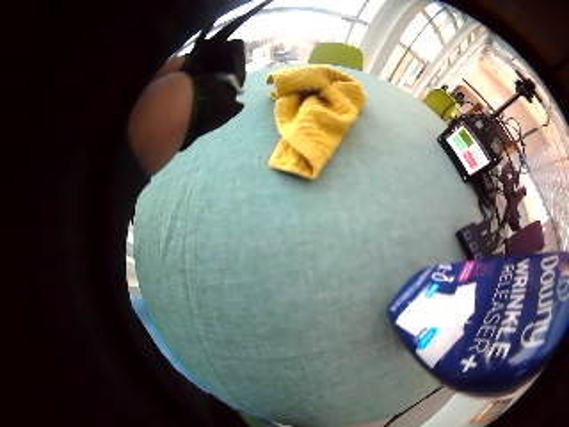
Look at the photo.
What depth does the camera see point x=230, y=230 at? 10.4 cm.
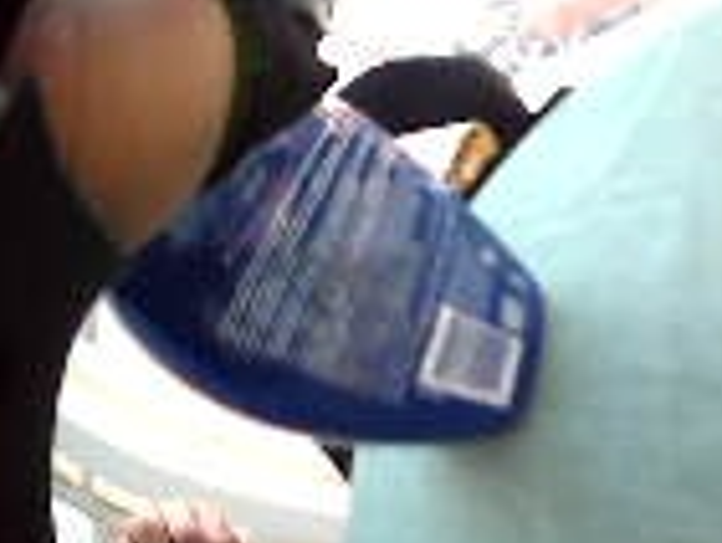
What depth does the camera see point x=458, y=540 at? 17.6 cm.
